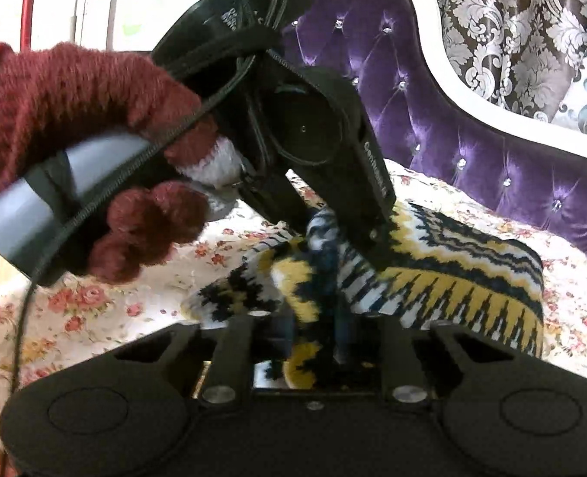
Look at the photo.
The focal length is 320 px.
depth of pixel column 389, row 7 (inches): 19.9
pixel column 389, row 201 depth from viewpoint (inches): 6.1
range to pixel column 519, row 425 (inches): 1.5
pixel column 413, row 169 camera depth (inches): 22.2
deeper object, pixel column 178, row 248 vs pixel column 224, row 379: pixel column 178, row 248
